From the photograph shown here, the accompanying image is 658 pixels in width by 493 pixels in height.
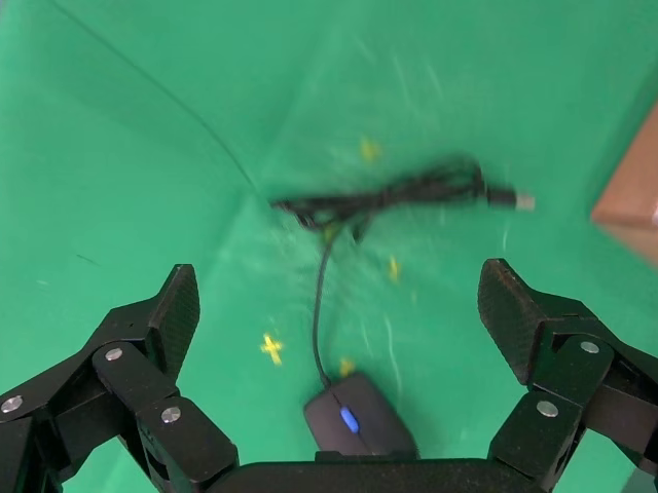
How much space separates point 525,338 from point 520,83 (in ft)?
0.794

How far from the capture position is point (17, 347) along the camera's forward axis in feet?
0.807

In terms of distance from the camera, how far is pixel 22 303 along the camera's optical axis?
0.242 meters

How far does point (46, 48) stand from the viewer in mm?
222

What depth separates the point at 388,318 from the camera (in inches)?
12.41

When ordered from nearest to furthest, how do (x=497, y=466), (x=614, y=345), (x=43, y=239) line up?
(x=497, y=466) < (x=614, y=345) < (x=43, y=239)

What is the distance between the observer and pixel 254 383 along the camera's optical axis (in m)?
0.296

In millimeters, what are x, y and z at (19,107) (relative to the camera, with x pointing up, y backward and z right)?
(72, -223, -160)

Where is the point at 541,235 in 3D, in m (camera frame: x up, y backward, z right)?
(0.008, -0.338, 0.157)

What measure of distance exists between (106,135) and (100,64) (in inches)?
1.43

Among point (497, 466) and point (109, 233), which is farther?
point (109, 233)

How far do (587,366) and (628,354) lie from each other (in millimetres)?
15

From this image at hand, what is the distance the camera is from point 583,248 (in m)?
0.353

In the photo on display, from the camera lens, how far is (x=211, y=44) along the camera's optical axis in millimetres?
244

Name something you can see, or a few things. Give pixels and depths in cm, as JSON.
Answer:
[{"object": "mouse", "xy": [358, 416], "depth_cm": 31.3}]

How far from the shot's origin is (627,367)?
100 mm

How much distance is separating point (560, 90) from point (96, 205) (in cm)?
31.2

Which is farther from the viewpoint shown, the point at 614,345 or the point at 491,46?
the point at 491,46
